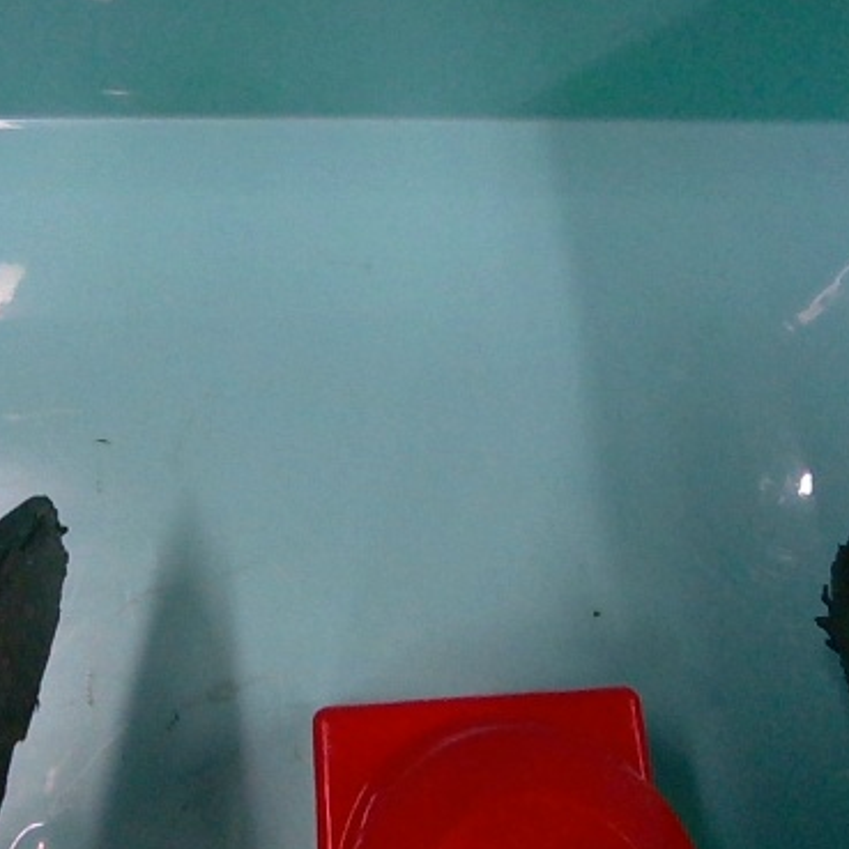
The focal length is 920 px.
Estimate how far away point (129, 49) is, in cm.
14.0
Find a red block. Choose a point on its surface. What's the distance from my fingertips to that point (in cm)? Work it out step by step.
Where the fingertips would meet: at (446, 535), depth ≈ 10.1 cm
Red block: at (495, 783), depth ≈ 7.2 cm
Forward = object depth - fingertip depth = 7.2 - 10.1 = -2.9 cm
Right of the fingertips ≈ 0.1 cm
Down from the fingertips ≈ 1.3 cm
Straight-line distance = sqrt(forward^2 + right^2 + down^2) = sqrt((-2.9)^2 + 0.1^2 + 1.3^2) = 3.2 cm
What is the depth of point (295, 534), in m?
0.13
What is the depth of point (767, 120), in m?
0.16
